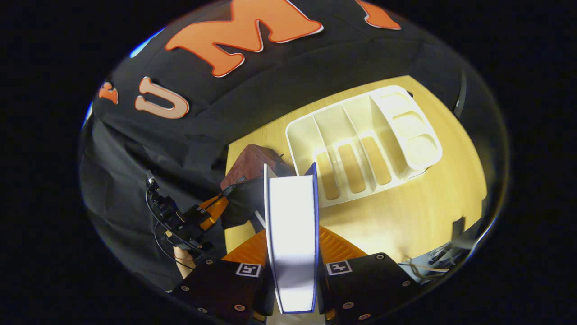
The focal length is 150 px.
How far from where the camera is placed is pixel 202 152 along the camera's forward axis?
2.650ft

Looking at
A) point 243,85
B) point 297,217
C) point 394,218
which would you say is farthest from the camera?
point 243,85

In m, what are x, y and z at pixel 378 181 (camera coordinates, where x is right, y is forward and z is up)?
(0.266, 0.374, -0.050)

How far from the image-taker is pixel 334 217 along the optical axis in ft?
1.327

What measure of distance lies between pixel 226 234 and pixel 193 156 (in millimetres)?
590

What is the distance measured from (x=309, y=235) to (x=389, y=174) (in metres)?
0.392

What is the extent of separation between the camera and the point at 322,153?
496 millimetres

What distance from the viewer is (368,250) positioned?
1.016 ft

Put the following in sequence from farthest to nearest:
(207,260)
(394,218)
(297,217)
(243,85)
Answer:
1. (243,85)
2. (394,218)
3. (297,217)
4. (207,260)

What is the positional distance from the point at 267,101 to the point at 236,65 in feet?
0.821

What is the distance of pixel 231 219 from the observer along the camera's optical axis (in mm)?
394

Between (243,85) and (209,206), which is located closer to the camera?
(209,206)

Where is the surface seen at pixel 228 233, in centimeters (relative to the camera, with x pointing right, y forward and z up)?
(-29.6, 58.6, -36.7)

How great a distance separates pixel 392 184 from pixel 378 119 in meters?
0.212

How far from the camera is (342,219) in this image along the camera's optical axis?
0.389m

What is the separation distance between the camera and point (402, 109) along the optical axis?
9.62 inches

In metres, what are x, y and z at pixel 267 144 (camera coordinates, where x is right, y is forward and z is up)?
(-0.109, 0.683, 0.117)

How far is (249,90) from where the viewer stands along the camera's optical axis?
462mm

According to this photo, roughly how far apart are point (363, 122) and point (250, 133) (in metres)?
0.586

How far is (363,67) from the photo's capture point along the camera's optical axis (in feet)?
1.249

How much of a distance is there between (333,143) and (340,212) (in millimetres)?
257

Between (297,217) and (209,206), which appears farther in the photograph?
(209,206)

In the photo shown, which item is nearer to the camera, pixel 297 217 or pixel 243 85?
pixel 297 217
